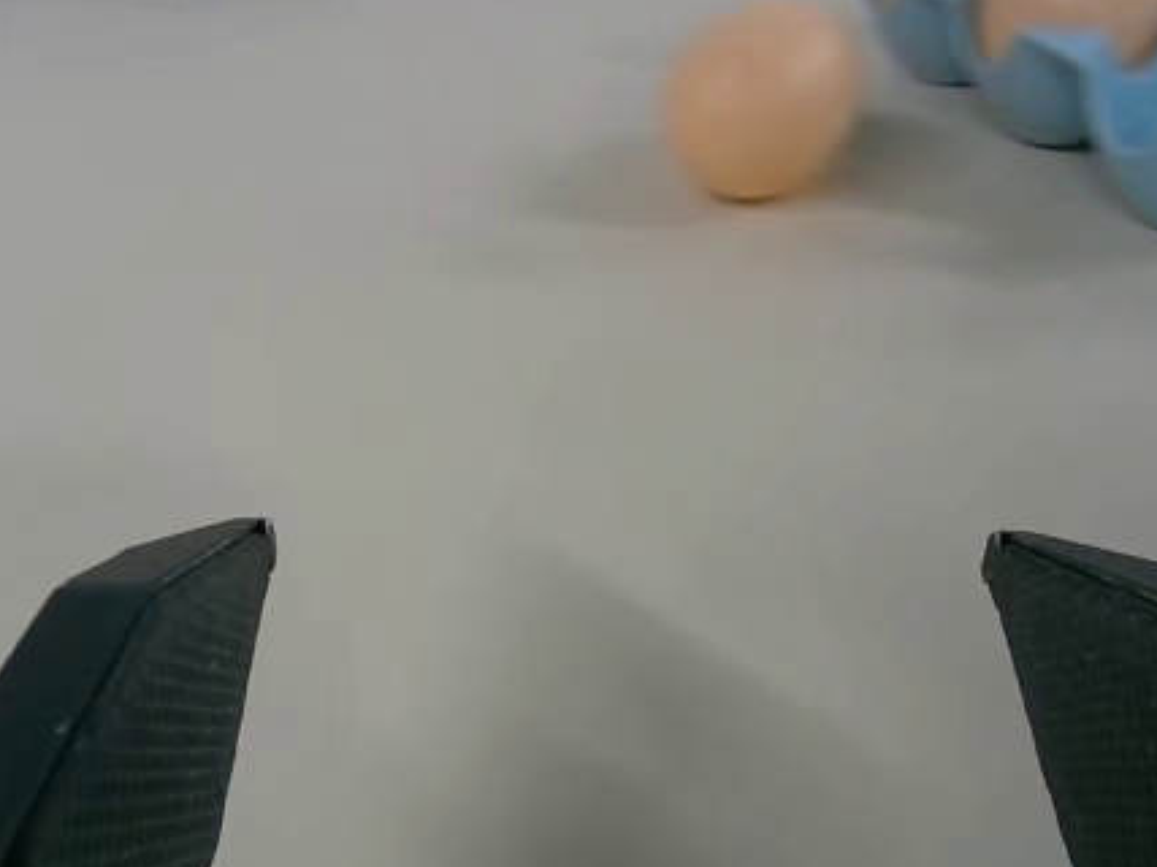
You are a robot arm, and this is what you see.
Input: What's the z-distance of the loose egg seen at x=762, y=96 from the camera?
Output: Estimated at 22.4cm.
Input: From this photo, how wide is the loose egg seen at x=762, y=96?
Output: Around 4.3cm, I'd say.
